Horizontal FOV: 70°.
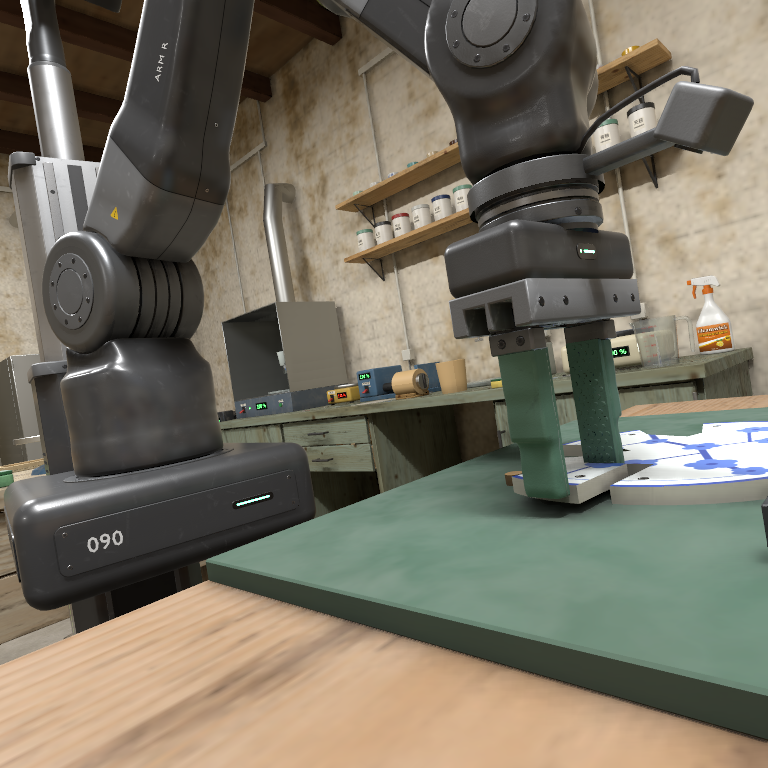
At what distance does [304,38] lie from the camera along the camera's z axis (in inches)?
127.86

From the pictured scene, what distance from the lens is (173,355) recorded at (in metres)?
0.560

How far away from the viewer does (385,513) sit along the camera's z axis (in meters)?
0.331

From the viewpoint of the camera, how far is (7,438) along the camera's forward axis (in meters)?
3.253

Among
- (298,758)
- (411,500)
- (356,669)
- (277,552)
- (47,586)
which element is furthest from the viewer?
(47,586)

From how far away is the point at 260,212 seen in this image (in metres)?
3.827

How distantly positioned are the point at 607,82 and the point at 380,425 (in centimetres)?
163.9

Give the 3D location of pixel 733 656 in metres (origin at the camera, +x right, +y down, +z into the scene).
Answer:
(0.085, 0.066, 0.133)

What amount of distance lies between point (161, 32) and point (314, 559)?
1.498 feet

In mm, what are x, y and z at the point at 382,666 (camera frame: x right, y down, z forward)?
(0, 92, 178)

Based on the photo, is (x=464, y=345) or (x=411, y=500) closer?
(x=411, y=500)

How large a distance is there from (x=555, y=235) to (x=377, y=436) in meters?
2.202

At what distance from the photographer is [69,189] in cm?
70.0

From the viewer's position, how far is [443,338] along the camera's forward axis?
9.382ft

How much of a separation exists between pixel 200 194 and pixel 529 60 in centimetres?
35.4

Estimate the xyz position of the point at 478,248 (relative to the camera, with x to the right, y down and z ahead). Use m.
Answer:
(0.044, -0.063, 0.254)

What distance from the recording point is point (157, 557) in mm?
467

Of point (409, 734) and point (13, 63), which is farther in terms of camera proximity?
point (13, 63)

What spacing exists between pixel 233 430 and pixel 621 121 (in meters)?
2.477

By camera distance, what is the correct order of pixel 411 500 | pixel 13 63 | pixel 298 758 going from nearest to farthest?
pixel 298 758 < pixel 411 500 < pixel 13 63

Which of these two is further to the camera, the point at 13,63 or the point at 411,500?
the point at 13,63

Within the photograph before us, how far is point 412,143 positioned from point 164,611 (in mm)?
2940

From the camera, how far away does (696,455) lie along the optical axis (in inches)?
12.25
